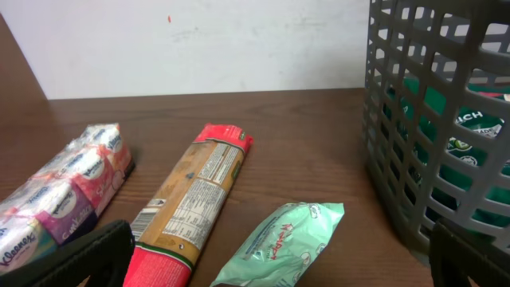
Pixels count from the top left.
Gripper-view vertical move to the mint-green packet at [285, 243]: down
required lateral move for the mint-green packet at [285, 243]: right
